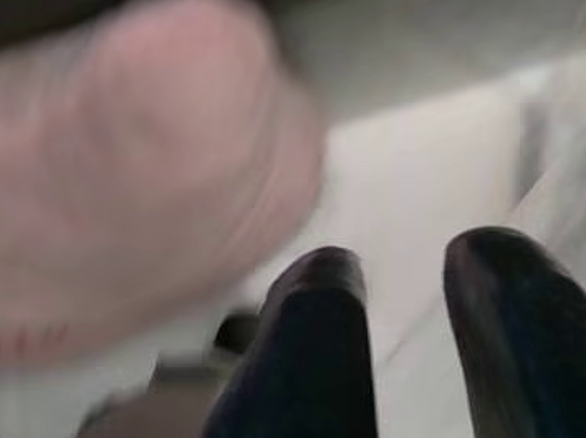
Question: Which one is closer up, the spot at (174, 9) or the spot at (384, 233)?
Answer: the spot at (174, 9)

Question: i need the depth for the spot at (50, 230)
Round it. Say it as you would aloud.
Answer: forty-two centimetres

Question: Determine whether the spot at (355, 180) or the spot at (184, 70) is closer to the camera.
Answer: the spot at (184, 70)

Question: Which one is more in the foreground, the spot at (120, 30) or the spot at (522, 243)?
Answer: the spot at (522, 243)

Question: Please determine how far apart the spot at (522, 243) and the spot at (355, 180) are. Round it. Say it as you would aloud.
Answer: sixty-one centimetres

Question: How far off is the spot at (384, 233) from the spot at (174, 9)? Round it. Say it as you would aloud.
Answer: thirty-nine centimetres

